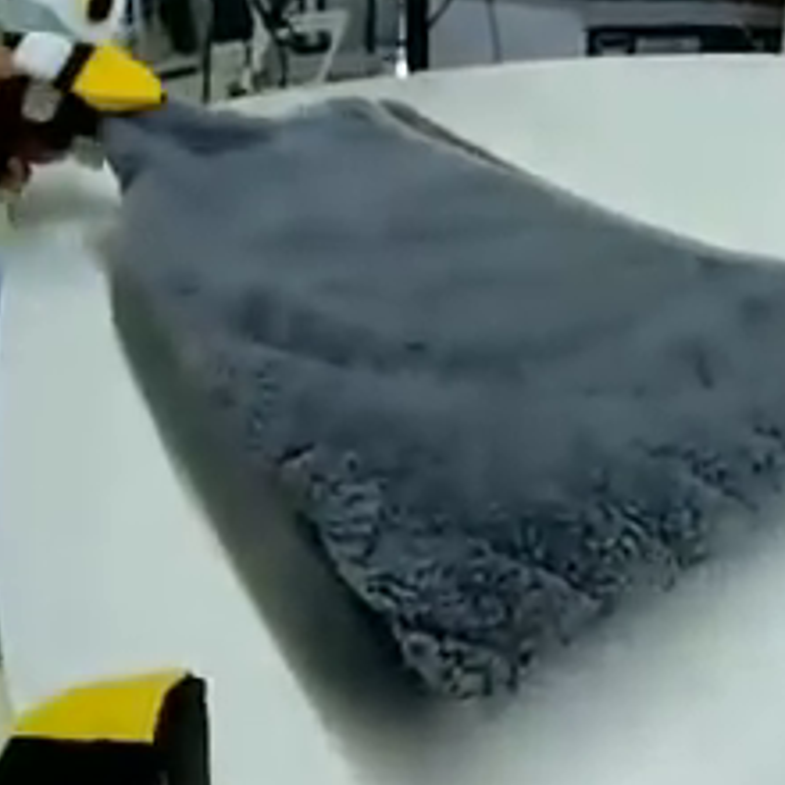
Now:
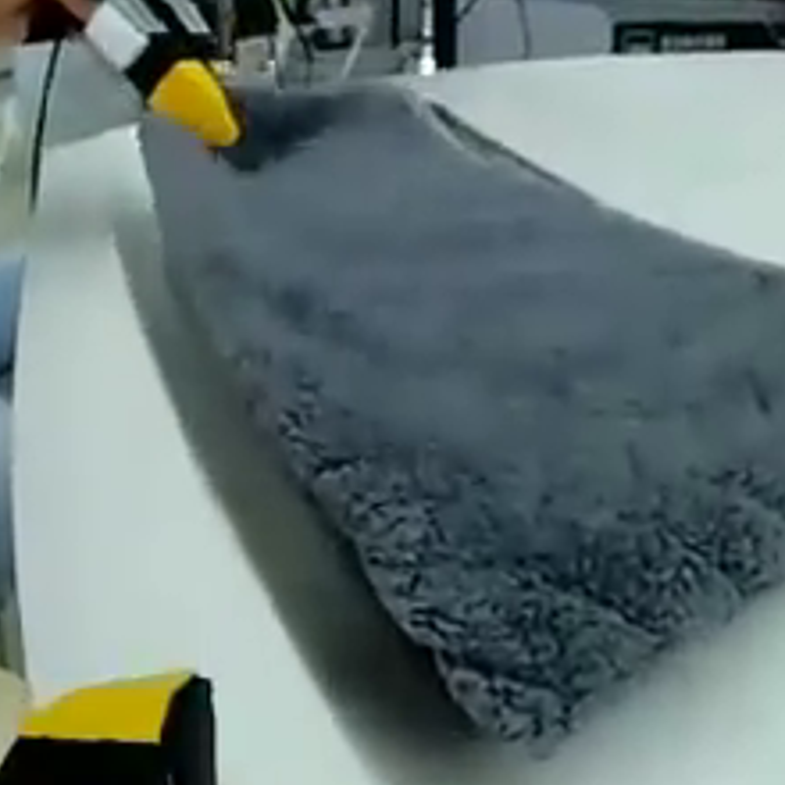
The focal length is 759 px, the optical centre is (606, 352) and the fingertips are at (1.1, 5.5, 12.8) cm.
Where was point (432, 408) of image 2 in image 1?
[389, 393]
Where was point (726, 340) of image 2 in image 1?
[673, 323]
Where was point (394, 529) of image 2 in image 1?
[350, 505]
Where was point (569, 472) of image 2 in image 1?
[517, 449]
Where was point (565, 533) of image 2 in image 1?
[512, 505]
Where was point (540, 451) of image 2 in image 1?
[490, 430]
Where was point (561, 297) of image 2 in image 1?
[516, 285]
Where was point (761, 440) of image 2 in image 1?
[703, 417]
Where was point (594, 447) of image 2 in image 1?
[541, 426]
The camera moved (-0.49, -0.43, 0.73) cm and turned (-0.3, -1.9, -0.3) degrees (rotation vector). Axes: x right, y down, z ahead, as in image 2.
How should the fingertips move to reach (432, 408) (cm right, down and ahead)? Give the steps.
Same point in image 1: (389, 393)
Lens distortion: small
Without the rotation = (389, 393) rotated by (0.3, 1.9, 0.3) degrees = (416, 388)
Shift in y = 388 - 408 = -20 px
Pixels from centre = 388 - 352 = 36 px
Depth = (focal length * move down - pixels from centre * move ahead) / shift = (759 * (-0.43) - 36 * 0.73) / (-20) = (-326.37 - 26.28) / (-20) = -352.65 / (-20) = 17.6 cm
Right of the camera = (x - centre x) * depth / focal length = (432 - 606) * 17.6 / 759 = -4.0 cm
Down from the camera = (y - centre y) * depth / focal length = (408 - 352) * 17.6 / 759 = 1.3 cm
From the fingertips = (right, down, depth) - fingertips = (-4.0, 1.3, 17.6) - (1.1, 5.5, 12.8) = (-5.1, -4.2, 4.8) cm
Would the fingertips close on that exact spot? no
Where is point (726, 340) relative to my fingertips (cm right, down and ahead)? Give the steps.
Same point in image 1: (673, 323)
Lens distortion: too large to triangulate
Depth by eye ~ 19.5 cm
Right of the camera = (x - centre x) * depth / focal length = (726 - 606) * 19.5 / 759 = 3.1 cm
Down from the camera = (y - centre y) * depth / focal length = (340 - 352) * 19.5 / 759 = -0.3 cm
From the fingertips = (right, down, depth) - fingertips = (3.1, -0.3, 19.5) - (1.1, 5.5, 12.8) = (2.0, -5.8, 6.7) cm
Would the fingertips close on that exact spot? no
